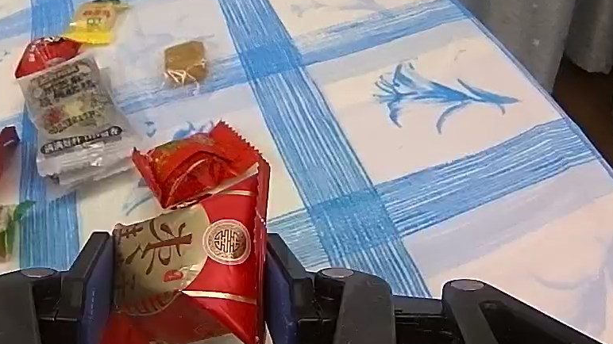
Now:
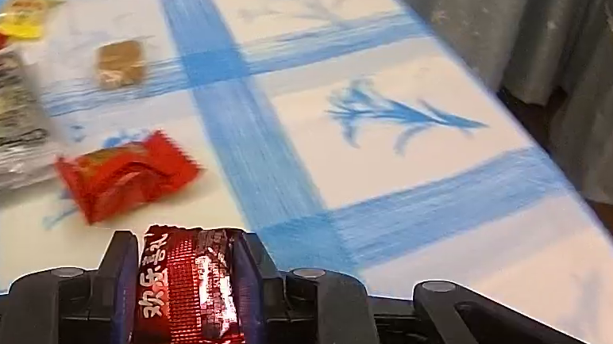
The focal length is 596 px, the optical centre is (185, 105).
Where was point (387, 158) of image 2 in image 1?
[428, 136]
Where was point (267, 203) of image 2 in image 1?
[320, 181]
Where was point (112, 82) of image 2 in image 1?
[178, 79]
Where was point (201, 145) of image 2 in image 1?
[260, 132]
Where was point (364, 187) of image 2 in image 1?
[406, 163]
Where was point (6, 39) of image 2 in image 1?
[79, 46]
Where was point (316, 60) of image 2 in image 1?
[362, 49]
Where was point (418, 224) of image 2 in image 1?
[455, 194]
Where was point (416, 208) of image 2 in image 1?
[453, 180]
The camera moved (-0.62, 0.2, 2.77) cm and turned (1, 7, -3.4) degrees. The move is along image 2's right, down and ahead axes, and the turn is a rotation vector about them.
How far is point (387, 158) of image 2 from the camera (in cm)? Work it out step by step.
Same point in image 1: (428, 136)
Lens distortion: too large to triangulate
Depth by eye ≈ 22.0 cm
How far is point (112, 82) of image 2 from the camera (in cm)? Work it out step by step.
Same point in image 1: (178, 79)
Lens distortion: small
Corrected for the turn = (178, 79) rotated by (-1, -7, 3.4) degrees = (106, 87)
Disparity in x = 106 − 112 = -6 px, too small to triangulate
Depth by eye ≈ 26.6 cm
